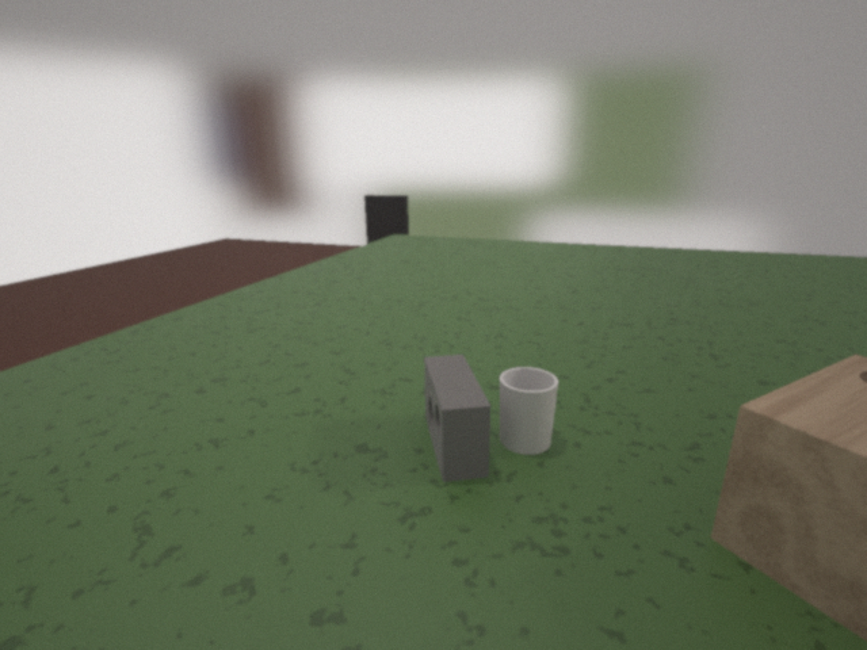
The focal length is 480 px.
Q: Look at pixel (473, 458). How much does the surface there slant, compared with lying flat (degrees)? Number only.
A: 90
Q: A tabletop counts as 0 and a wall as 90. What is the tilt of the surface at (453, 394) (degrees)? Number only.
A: 0
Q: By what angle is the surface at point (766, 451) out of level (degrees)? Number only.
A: 90
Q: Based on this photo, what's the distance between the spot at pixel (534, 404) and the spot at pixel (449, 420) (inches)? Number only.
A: 2
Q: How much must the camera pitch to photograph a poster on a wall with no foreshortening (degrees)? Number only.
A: 19
